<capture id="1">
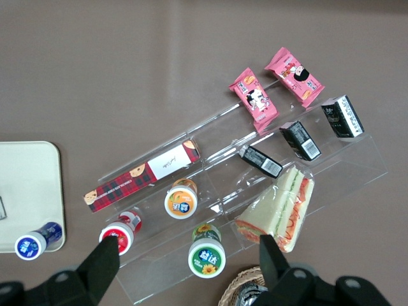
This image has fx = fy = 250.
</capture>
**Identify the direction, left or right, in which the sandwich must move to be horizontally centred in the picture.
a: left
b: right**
a: left

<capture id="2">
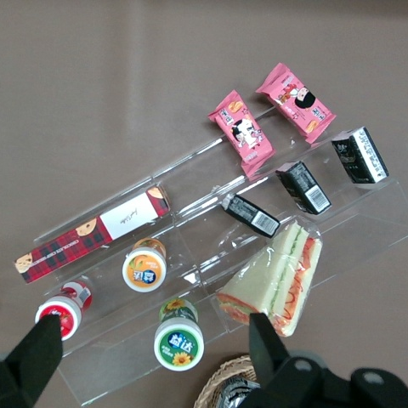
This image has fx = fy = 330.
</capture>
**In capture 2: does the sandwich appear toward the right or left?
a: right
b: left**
a: right

